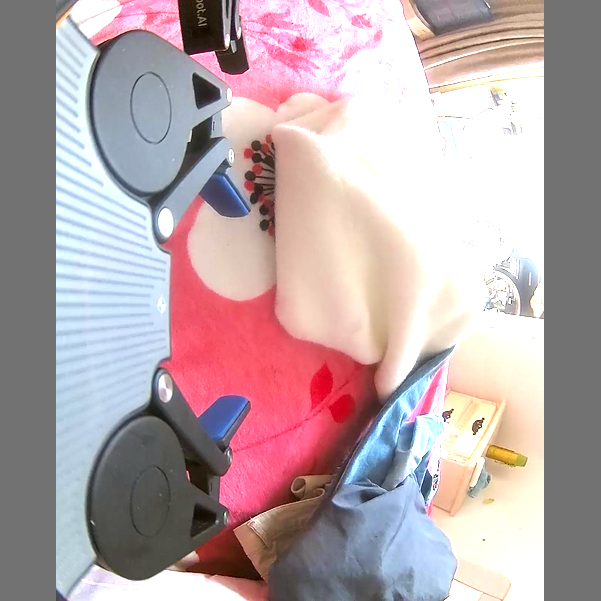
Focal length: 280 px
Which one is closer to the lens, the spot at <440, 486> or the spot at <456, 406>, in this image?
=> The spot at <440, 486>
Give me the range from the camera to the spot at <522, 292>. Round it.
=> Approximately 139 centimetres
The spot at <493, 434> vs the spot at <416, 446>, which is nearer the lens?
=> The spot at <416, 446>
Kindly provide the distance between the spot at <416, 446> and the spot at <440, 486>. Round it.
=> Approximately 99 centimetres
